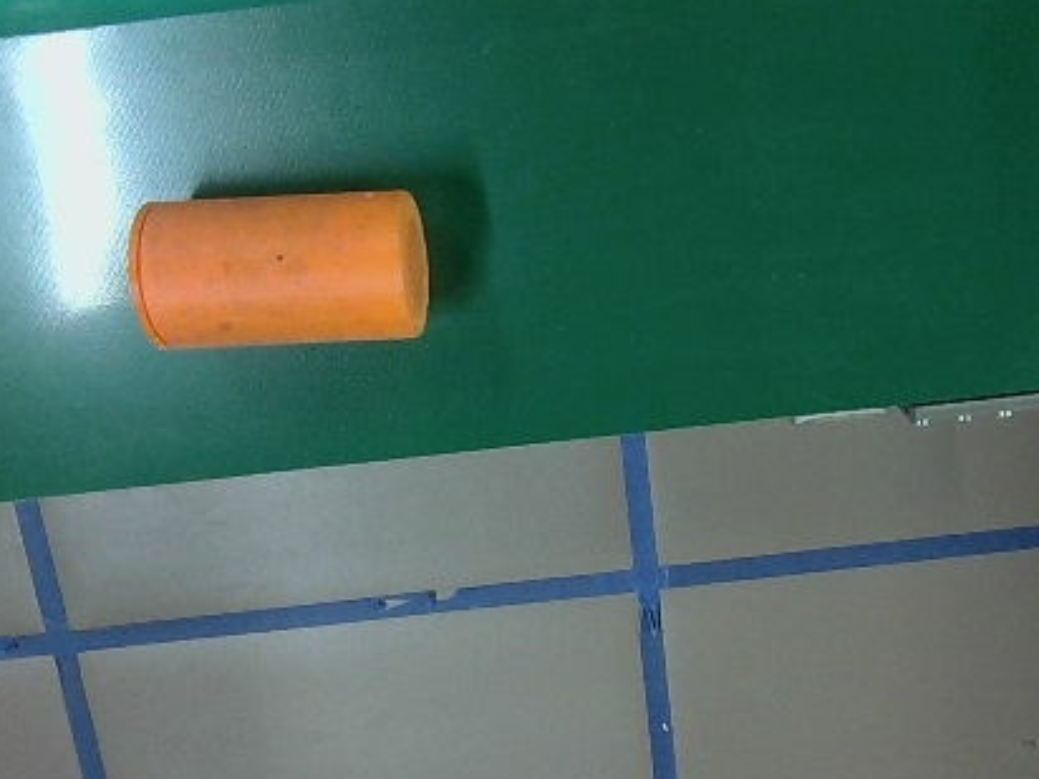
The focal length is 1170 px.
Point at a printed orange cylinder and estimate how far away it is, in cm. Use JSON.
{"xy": [324, 265], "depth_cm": 34.5}
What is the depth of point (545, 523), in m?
0.480
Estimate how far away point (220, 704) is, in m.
0.497
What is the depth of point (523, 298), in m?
0.385
